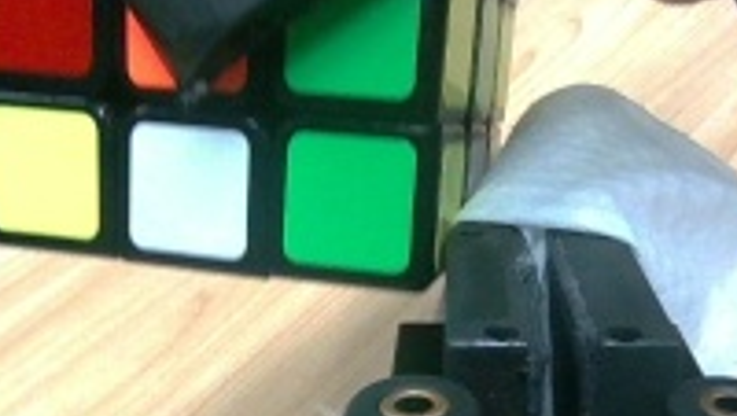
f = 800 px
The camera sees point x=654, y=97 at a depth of 29.6 cm.
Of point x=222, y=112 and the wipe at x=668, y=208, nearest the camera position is point x=222, y=112.
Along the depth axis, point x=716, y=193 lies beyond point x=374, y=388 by 3.7 cm.
